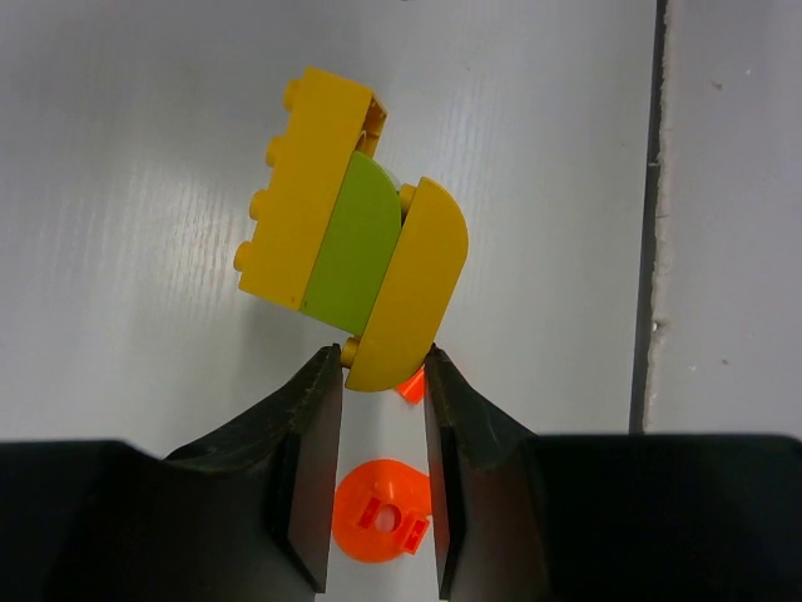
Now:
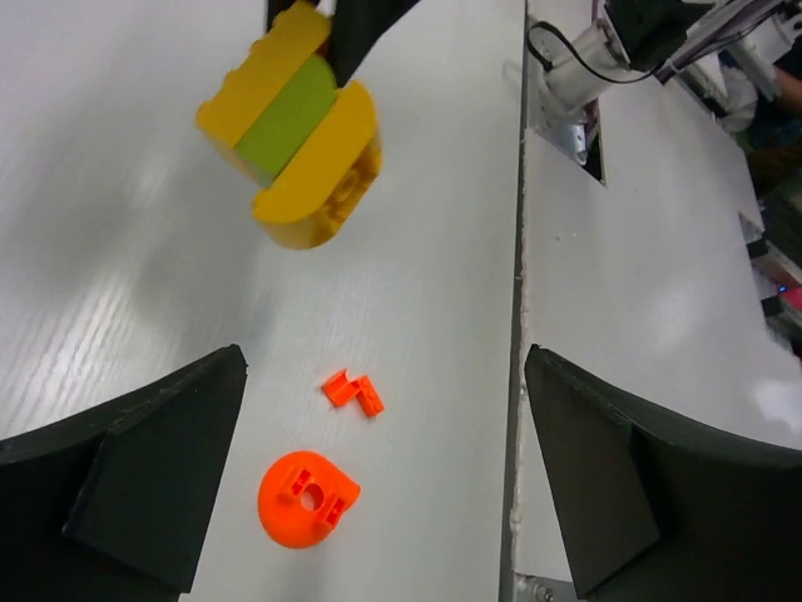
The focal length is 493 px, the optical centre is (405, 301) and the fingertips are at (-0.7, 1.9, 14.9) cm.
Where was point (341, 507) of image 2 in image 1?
[421, 529]
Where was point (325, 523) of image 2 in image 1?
[403, 549]
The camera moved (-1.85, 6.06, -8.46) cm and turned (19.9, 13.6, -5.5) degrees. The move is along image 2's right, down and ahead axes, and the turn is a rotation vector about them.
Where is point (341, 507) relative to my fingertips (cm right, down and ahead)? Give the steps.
Match in image 1: (421, 529)
Lens distortion: small
Without the rotation = (421, 529) rotated by (-19.9, -13.6, 5.5) degrees = (250, 796)
Parallax in y = 796 - 507 = 289 px
Pixels from centre = 796 - 301 = 495 px
Depth = (focal length * move down - pixels from centre * move ahead) / parallax = (493 * 6.06 - 495 * (-8.46)) / 289 = (2987.58 - (-4187.7)) / 289 = 7175.28 / 289 = 24.8 cm
Right of the camera = (x - centre x) * depth / focal length = (341 - 405) * 24.8 / 493 = -3.2 cm
Down from the camera = (y - centre y) * depth / focal length = (507 - 301) * 24.8 / 493 = 10.4 cm
From the fingertips = (right, down, depth) - fingertips = (-3.2, 10.4, 24.8) - (-0.7, 1.9, 14.9) = (-2.5, 8.5, 9.9) cm
Would the fingertips close on that exact spot? no
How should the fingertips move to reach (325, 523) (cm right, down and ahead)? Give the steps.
Match in image 1: (403, 549)
Lens distortion: small
Without the rotation = (403, 549) rotated by (-19.9, -13.6, 5.5) degrees = (220, 833)
Parallax in y = 833 - 523 = 310 px
Pixels from centre = 833 - 301 = 532 px
Depth = (focal length * move down - pixels from centre * move ahead) / parallax = (493 * 6.06 - 532 * (-8.46)) / 310 = (2987.58 - (-4500.72)) / 310 = 7488.3 / 310 = 24.2 cm
Right of the camera = (x - centre x) * depth / focal length = (325 - 405) * 24.2 / 493 = -3.9 cm
Down from the camera = (y - centre y) * depth / focal length = (523 - 301) * 24.2 / 493 = 10.9 cm
From the fingertips = (right, down, depth) - fingertips = (-3.9, 10.9, 24.2) - (-0.7, 1.9, 14.9) = (-3.2, 9.0, 9.3) cm
Would the fingertips close on that exact spot? no
